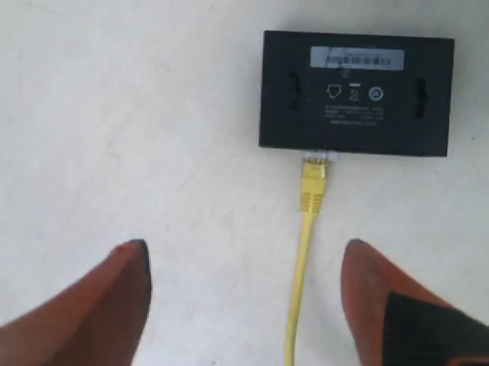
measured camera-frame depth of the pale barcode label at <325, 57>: 16 cm.
